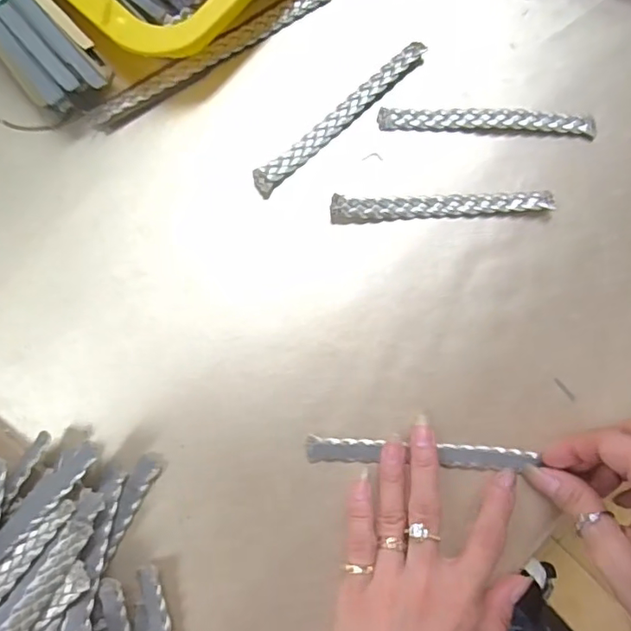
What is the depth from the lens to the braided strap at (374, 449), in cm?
31.4
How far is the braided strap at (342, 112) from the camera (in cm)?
33.8
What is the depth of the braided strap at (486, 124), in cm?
34.1
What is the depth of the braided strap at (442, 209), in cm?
33.1
